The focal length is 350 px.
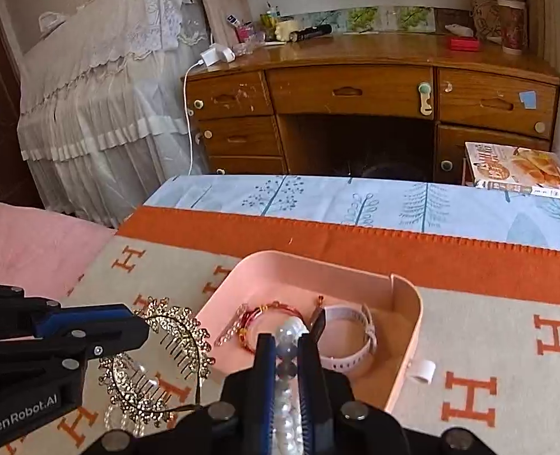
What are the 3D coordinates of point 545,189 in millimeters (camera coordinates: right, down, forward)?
(517, -87, 522)

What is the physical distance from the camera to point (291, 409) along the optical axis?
115mm

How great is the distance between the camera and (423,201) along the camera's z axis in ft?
1.357

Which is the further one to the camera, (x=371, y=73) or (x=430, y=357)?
(x=371, y=73)

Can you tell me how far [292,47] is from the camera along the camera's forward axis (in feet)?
3.593

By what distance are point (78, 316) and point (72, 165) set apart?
1745 mm

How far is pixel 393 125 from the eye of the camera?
3.700 ft

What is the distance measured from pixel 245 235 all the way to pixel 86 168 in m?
1.442

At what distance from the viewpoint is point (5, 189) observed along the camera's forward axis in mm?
2464

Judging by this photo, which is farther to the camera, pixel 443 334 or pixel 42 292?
pixel 42 292

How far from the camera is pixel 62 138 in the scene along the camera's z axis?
1.466 metres

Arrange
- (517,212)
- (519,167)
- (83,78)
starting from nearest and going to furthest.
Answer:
1. (517,212)
2. (519,167)
3. (83,78)

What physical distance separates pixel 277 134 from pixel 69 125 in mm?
1070

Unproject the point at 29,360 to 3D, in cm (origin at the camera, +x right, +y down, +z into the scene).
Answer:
(-9.5, 4.8, 9.7)

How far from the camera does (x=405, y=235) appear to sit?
36.9 centimetres

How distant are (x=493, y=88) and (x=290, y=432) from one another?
0.892 meters

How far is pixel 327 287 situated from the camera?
319mm

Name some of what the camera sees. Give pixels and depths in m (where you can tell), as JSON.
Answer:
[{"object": "white pearl bracelet", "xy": [288, 422]}, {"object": "comb", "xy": [171, 322], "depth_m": 0.183}, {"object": "tray", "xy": [412, 333]}]
